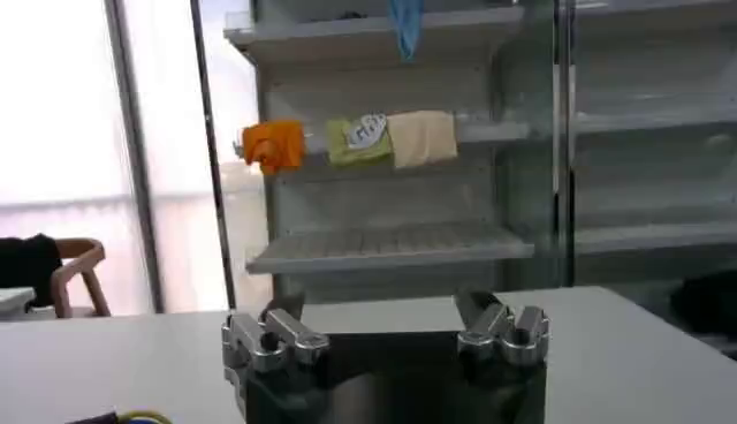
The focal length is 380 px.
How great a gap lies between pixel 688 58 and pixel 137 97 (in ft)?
7.451

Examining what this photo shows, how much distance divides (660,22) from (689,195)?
0.670m

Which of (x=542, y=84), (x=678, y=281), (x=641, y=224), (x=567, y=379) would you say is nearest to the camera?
(x=567, y=379)

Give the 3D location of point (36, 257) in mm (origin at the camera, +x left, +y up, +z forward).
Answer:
(1444, -163, 1618)

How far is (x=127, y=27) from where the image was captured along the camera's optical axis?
171.0 centimetres

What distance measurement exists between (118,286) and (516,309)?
2.037 m

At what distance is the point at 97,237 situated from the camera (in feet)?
6.206

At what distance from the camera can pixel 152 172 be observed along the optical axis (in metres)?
1.804

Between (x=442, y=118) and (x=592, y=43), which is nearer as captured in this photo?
(x=442, y=118)

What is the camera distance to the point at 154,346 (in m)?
0.535

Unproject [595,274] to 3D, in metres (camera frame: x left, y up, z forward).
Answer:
(-0.840, -0.208, 1.426)

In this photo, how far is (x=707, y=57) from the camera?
4.498 feet

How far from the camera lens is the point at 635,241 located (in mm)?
1150

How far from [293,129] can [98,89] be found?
1.267m

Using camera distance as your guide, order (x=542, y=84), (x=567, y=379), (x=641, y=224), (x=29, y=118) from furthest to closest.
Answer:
(x=29, y=118) → (x=641, y=224) → (x=542, y=84) → (x=567, y=379)

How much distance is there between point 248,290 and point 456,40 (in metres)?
1.109

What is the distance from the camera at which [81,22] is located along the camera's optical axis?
172.4cm

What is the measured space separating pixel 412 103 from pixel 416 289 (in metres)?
0.744

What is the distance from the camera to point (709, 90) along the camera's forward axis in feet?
4.543

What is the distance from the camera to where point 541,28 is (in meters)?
1.049

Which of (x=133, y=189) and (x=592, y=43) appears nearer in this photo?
(x=592, y=43)

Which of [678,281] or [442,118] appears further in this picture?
[678,281]

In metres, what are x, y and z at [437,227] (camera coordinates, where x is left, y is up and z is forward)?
(-0.243, -0.031, 1.452)
